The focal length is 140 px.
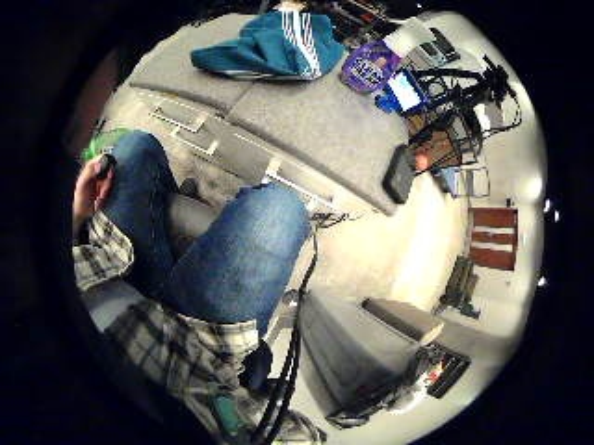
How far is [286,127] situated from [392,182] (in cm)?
21.9

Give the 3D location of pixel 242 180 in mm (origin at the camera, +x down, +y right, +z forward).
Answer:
(-166, -292, 649)

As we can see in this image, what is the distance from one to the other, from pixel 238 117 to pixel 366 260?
3.746 ft

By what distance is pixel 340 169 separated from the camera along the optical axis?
22.5 cm

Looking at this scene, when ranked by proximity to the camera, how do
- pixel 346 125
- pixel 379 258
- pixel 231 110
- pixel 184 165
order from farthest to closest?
pixel 379 258
pixel 184 165
pixel 346 125
pixel 231 110

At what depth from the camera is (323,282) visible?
907 millimetres

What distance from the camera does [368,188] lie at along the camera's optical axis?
24.7 centimetres

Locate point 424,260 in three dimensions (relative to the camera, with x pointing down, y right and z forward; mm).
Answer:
(537, 1422, 1237)

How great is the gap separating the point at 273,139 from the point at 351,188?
0.157 m

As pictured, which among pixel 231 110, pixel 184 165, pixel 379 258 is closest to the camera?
pixel 231 110

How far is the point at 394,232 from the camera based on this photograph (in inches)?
43.10

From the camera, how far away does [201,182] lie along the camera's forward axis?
604 millimetres

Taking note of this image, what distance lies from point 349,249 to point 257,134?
3.124ft

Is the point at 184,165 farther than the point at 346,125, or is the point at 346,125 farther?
the point at 184,165

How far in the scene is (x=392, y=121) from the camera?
0.287m

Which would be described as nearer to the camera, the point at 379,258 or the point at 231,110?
the point at 231,110

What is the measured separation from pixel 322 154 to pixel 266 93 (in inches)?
5.62

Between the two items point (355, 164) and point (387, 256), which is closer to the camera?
point (355, 164)

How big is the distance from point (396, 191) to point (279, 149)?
23.6 centimetres

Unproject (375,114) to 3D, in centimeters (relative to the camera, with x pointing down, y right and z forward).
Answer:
(-24.3, 17.9, 26.5)

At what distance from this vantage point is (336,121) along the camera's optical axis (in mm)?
225

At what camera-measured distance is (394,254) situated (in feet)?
3.588

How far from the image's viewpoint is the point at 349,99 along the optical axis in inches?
9.41
